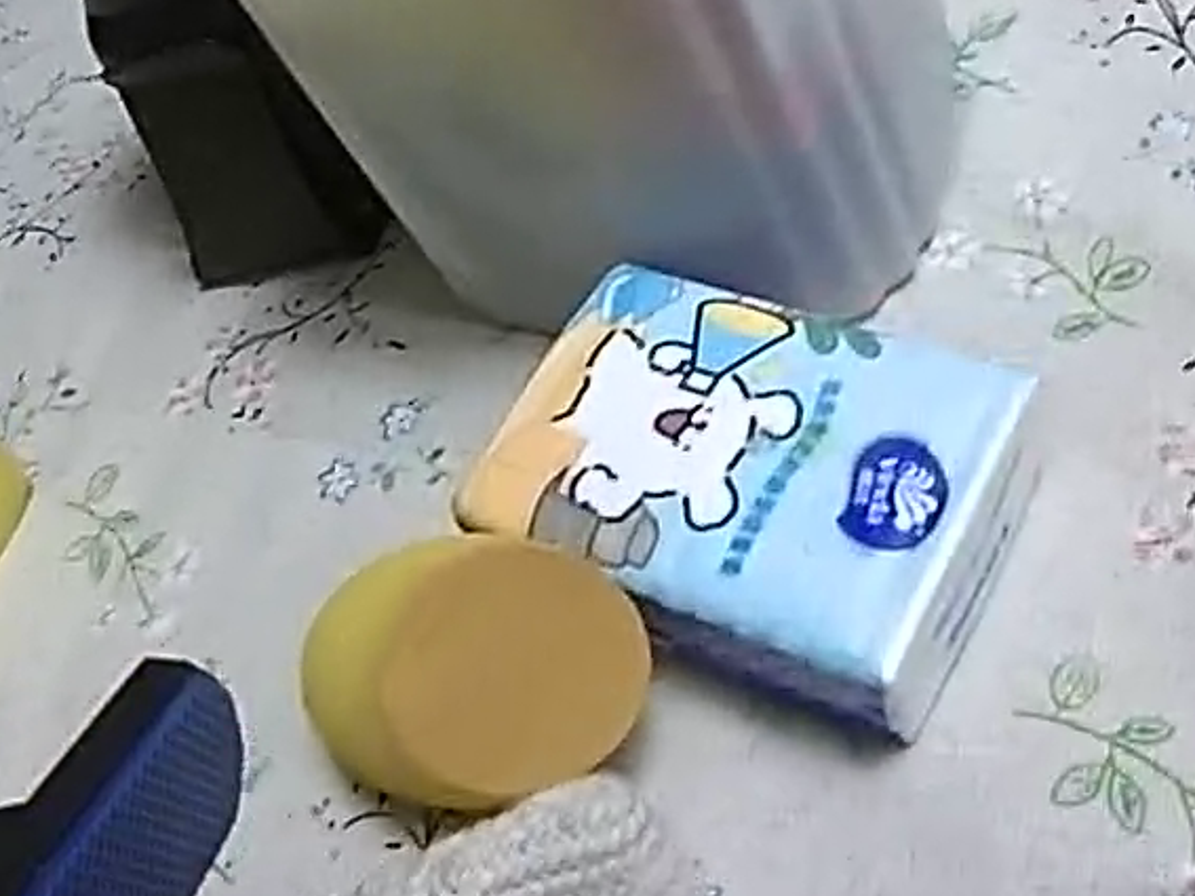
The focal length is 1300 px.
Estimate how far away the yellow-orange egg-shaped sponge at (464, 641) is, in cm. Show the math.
Actual size ≈ 3.7 cm
Opposite edges: (422, 539), (528, 795)
Size in pixels = √((528 - 422)² + (795 - 539)²) = 277 px
Depth = focal length × actual size / size in pixels = 1300 × 3.7 / 277 = 17.4 cm
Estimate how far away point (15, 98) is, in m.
0.370
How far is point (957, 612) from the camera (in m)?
0.171
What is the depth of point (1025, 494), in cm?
18.8
